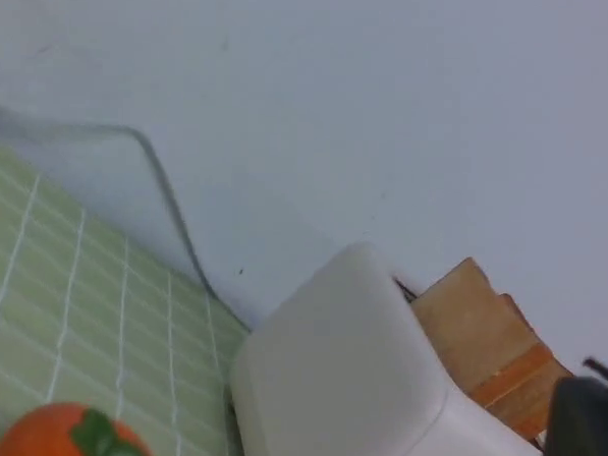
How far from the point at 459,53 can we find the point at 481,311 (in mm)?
296

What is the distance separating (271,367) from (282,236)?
0.222 m

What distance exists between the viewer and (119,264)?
76.5cm

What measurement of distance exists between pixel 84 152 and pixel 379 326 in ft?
1.139

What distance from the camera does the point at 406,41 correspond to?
815mm

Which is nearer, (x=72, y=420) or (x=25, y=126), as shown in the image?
(x=72, y=420)

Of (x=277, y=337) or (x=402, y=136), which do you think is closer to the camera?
(x=277, y=337)

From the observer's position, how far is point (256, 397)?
66.4cm

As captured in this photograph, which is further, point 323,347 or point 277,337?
point 277,337

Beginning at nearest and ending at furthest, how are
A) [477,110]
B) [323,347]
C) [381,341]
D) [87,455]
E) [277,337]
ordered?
[87,455]
[381,341]
[323,347]
[277,337]
[477,110]

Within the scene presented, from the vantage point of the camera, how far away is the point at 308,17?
794 mm

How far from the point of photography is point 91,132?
80.2cm

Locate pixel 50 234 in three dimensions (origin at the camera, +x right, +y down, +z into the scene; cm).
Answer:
(-19.6, 0.5, 70.1)

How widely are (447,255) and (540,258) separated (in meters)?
0.094

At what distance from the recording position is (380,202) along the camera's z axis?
34.35 inches

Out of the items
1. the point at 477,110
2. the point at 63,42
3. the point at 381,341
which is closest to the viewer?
the point at 381,341

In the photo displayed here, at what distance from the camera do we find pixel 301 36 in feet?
2.621

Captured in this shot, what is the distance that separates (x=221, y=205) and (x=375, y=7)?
8.84 inches

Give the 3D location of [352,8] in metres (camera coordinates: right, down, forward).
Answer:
(0.042, -0.191, 0.797)

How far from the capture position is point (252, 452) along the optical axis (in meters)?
0.626

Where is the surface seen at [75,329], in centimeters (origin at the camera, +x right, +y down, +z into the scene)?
(-15.5, 6.9, 61.9)

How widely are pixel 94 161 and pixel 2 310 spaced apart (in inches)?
10.62

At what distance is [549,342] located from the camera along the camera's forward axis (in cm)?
96.4
